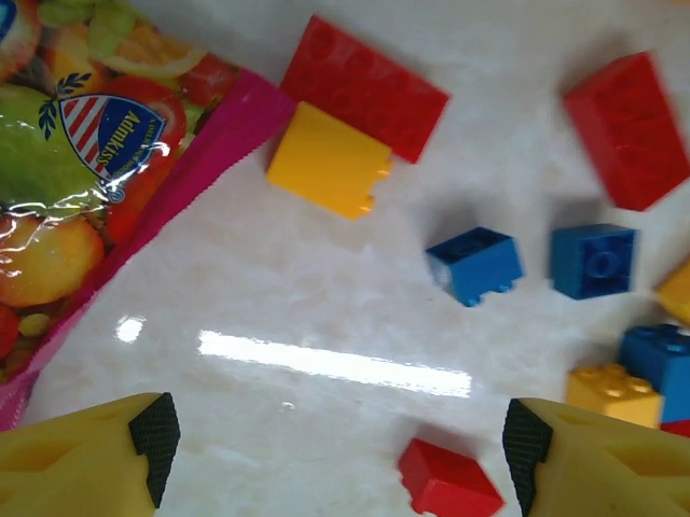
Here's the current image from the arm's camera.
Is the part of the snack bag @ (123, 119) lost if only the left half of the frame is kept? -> no
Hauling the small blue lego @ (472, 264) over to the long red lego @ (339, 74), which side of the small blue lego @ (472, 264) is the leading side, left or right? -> left
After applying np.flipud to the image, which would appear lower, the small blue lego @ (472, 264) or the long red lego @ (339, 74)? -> the long red lego
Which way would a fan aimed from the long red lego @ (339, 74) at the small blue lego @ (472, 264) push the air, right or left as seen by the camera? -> right
